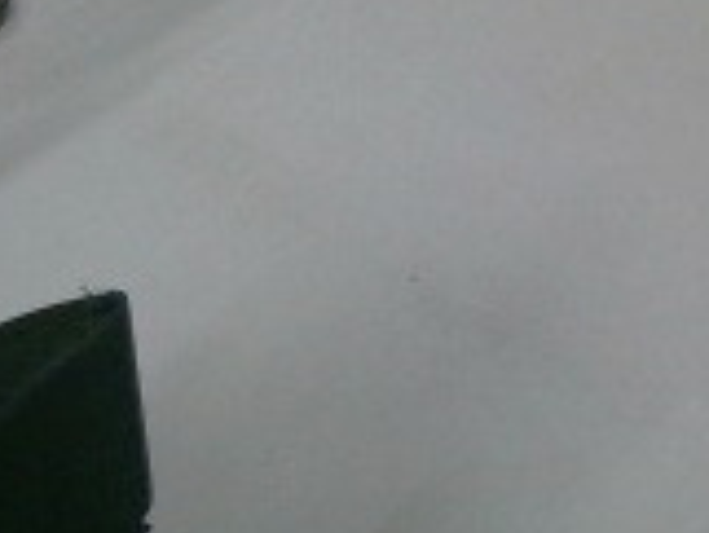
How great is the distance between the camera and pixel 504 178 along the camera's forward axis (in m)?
0.169

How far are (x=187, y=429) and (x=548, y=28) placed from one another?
4.35 inches

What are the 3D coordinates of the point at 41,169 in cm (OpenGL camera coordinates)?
(-5.2, 1.7, -17.5)

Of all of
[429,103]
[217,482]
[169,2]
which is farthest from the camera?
[169,2]

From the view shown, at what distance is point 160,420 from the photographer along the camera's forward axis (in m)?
0.142

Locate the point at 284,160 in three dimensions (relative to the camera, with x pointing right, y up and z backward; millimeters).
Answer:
(-12, 19, -174)

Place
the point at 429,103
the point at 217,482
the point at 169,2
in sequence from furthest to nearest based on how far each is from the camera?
the point at 169,2, the point at 429,103, the point at 217,482

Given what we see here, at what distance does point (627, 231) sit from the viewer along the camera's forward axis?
0.160 m

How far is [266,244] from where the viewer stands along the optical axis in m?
0.162

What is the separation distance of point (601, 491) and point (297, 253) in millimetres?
63

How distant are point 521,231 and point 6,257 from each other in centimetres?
8.3

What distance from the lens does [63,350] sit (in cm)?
7.5

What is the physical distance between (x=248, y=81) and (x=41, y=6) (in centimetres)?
4.8

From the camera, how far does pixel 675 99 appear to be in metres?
0.181

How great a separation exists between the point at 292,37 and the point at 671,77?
0.250ft

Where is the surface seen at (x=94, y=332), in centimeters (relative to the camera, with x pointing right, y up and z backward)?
(-1.9, -0.5, -7.8)

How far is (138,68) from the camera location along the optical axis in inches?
7.49

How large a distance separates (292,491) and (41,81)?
3.85 inches

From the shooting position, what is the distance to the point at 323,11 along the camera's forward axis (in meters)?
0.200

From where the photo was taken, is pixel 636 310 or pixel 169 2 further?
pixel 169 2

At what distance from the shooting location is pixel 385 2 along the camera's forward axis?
0.202m

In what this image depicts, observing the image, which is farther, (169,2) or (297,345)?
(169,2)

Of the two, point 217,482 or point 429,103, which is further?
point 429,103
